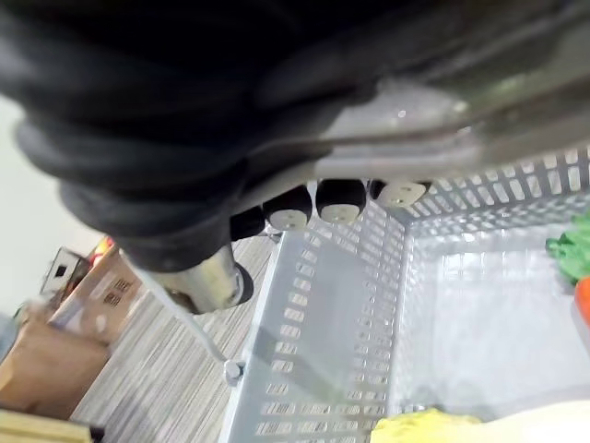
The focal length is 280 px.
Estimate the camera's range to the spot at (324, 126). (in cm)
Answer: 6.2
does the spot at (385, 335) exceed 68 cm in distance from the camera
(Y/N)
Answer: N
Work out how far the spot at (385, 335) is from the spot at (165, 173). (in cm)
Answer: 30.0
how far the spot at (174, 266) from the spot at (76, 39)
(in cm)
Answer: 5.2
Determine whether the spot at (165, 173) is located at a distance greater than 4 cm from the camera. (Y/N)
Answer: Y
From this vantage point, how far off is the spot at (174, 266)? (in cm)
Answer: 7.6
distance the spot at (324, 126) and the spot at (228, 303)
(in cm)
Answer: 7.2
